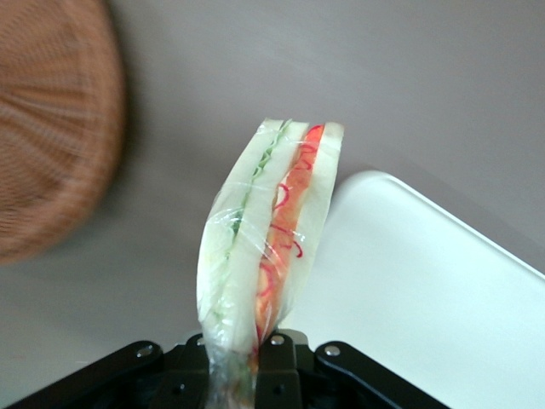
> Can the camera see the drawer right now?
Nope.
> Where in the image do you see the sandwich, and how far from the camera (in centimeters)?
column 267, row 246, 12.5 centimetres
